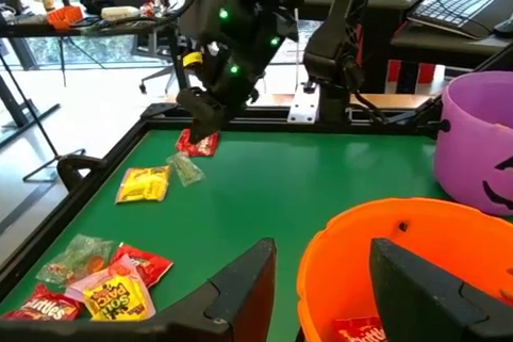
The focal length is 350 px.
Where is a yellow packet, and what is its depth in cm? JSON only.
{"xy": [145, 182], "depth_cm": 52.0}
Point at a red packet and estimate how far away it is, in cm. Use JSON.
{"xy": [152, 265], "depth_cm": 39.9}
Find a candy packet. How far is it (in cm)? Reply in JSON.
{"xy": [83, 259], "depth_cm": 40.7}
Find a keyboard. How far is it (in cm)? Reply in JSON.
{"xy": [468, 17], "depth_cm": 83.6}
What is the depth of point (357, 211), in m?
0.269
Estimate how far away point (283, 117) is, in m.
0.673
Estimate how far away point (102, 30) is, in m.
1.690
